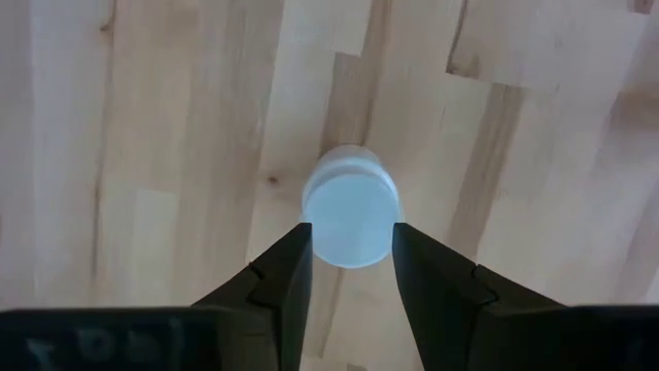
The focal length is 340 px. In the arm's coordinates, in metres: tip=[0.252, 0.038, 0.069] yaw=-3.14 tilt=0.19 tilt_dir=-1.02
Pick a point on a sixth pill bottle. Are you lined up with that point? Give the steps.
Sixth pill bottle: at (350, 206)
Spot straight below the gripper: (359, 233)
Gap right in the picture ≈ -0.003 m
Gap up in the picture ≈ 0.009 m
Picture right, in the arm's axes = (cos(yaw), sin(yaw)) = (cos(-3.14), sin(-3.14)) = (-1.000, -0.002)
Picture up, in the arm's axes = (-sin(yaw), cos(yaw)) = (0.002, -1.000)
Move = gap right × picture right + gap up × picture up = -0.003 × (-1.000, -0.002) + 0.009 × (0.002, -1.000) = (0.003, -0.009) m
Target = tip + move = (0.252, 0.038) + (0.003, -0.009) = (0.255, 0.029) m
Distance to move = √(0.003² + (-0.009)²) = 0.009 m
Lined up (within 0.02 m)? 0.009 < 0.02, so yes
